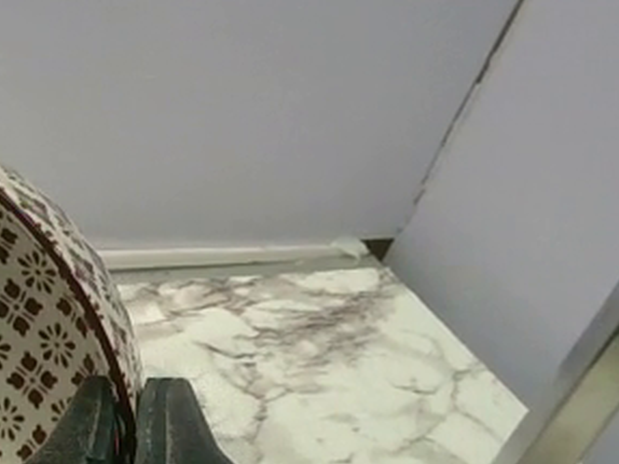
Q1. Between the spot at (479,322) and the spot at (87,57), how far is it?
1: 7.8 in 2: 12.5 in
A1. 2

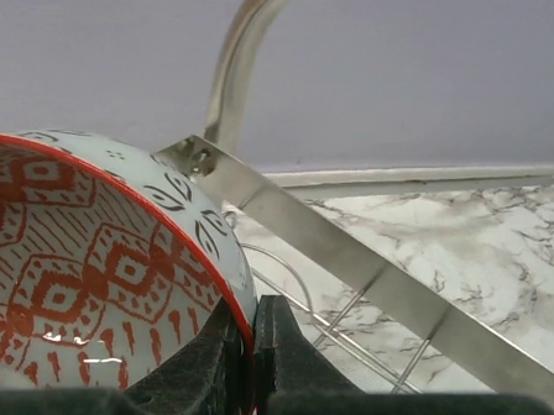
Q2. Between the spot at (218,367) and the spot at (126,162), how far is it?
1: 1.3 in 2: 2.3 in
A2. 2

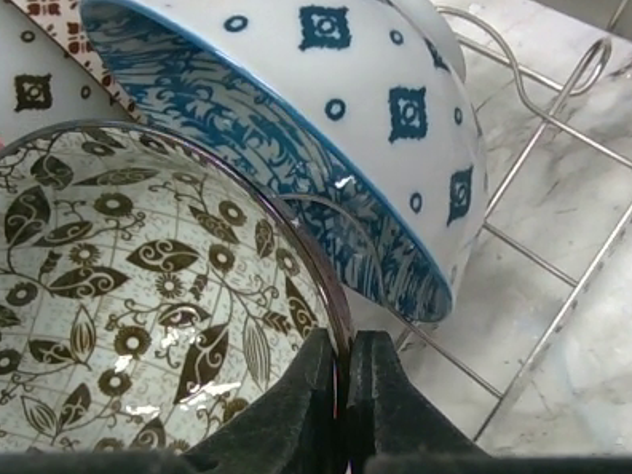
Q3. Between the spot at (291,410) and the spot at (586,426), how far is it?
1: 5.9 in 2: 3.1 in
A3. 1

